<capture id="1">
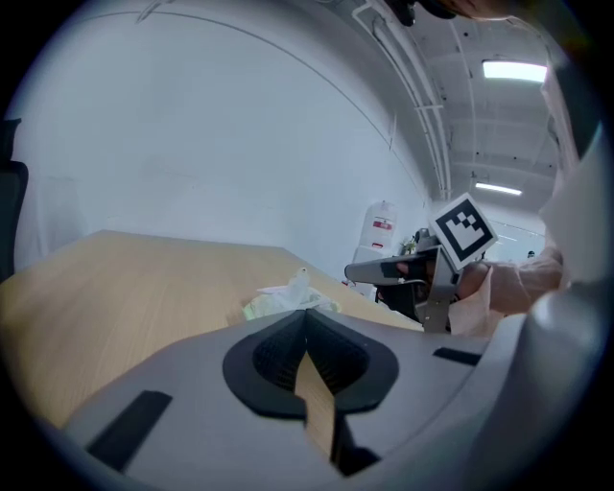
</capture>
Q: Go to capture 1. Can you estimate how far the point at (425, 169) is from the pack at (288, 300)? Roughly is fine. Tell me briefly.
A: Straight line: 404 cm.
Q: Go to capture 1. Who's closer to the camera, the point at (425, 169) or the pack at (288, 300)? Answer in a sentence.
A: The pack at (288, 300) is closer to the camera.
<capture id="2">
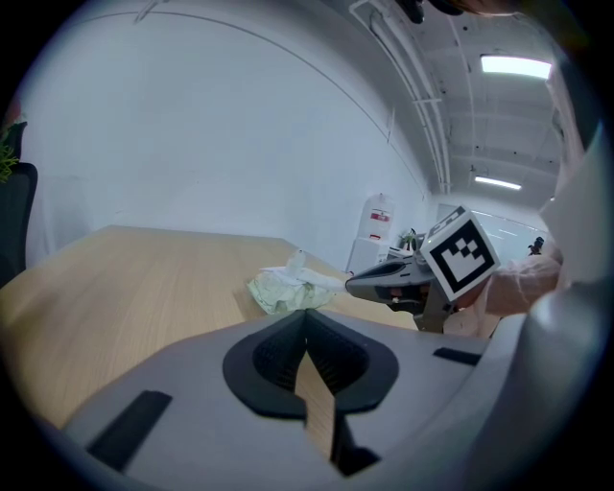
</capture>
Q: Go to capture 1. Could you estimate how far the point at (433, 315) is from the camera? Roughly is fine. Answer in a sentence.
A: The camera is 12 cm from the point at (433, 315).
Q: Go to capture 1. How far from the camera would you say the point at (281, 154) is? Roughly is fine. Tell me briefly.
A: Roughly 76 cm from the viewpoint.
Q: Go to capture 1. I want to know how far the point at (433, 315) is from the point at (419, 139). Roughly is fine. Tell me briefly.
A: ~363 cm
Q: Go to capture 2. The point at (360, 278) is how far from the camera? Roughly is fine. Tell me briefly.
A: About 20 cm.
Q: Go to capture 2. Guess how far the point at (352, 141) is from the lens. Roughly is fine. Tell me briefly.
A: 110 cm.
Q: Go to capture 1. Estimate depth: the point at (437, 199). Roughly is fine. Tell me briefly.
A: Approximately 330 cm.
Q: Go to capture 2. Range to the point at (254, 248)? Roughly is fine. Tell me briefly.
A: Approximately 61 cm.
